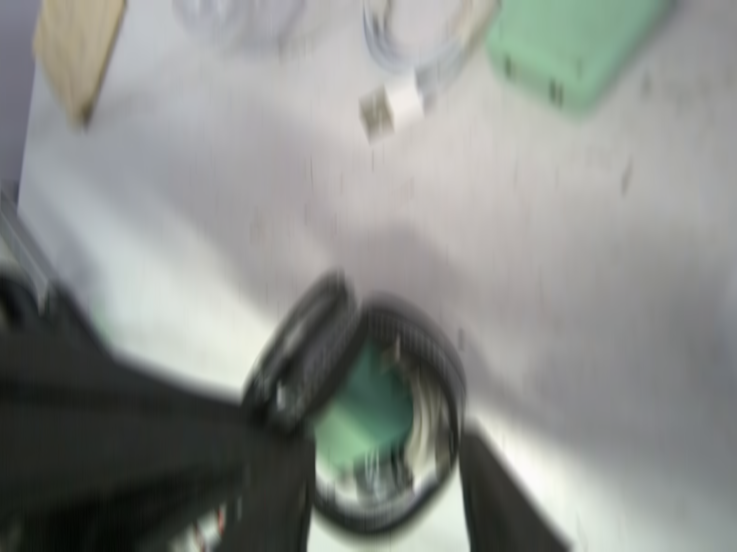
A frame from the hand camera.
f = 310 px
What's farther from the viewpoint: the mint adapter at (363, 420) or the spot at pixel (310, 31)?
The spot at pixel (310, 31).
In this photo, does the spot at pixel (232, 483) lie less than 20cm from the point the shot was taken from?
Yep.
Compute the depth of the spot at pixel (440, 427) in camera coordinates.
11.9cm.
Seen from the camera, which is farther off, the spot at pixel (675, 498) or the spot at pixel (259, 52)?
The spot at pixel (259, 52).
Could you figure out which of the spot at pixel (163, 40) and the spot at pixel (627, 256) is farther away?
The spot at pixel (163, 40).
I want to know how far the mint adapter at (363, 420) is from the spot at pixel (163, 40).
28.7cm.
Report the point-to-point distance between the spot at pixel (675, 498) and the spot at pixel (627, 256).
7.5cm.
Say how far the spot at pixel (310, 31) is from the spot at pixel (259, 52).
3.6cm.
